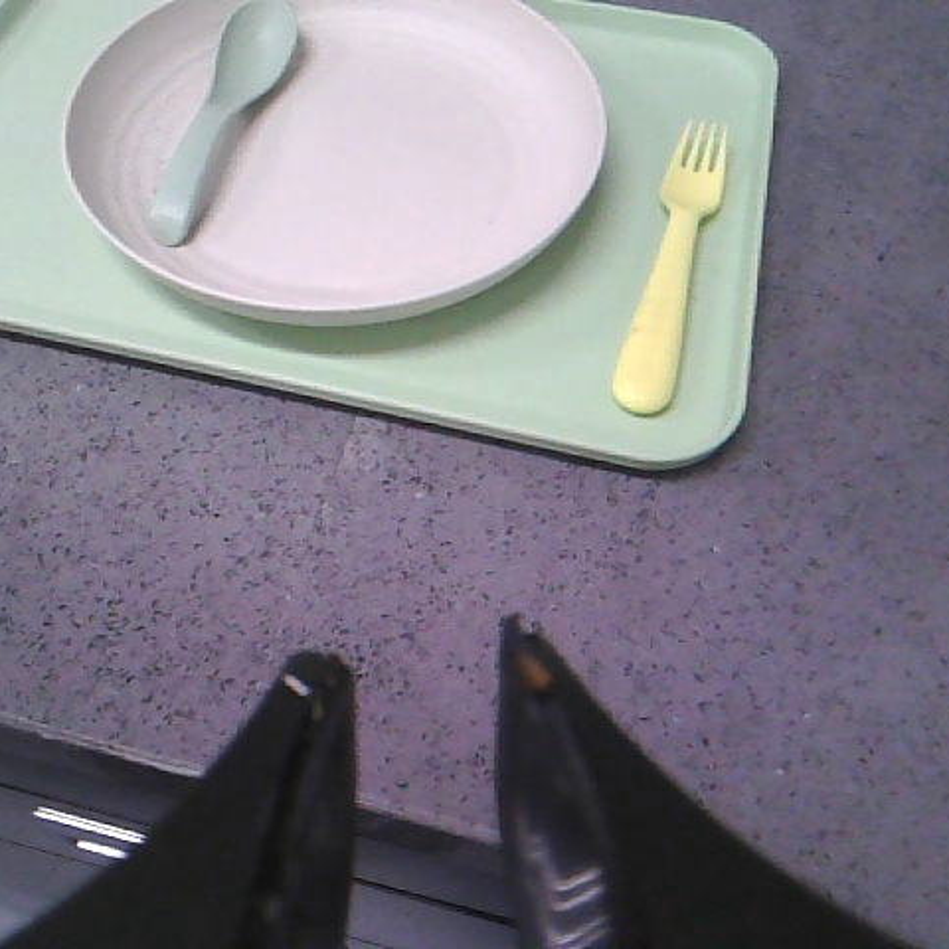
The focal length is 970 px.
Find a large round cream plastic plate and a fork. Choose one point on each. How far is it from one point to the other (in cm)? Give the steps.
Large round cream plastic plate: pixel (424, 149), depth ≈ 43.7 cm
Fork: pixel (643, 380), depth ≈ 35.5 cm
Gap in the image plane ≈ 13.5 cm
Depth gap = 43.7 - 35.5 = 8.2 cm
Total distance = sqrt(gap in the image plane^2 + depth gap^2) = sqrt(13.5^2 + 8.2^2) = 15.8 cm
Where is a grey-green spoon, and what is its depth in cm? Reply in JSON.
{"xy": [275, 38], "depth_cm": 46.9}
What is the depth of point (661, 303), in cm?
37.5
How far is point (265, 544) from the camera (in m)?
0.329
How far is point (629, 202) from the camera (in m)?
0.418
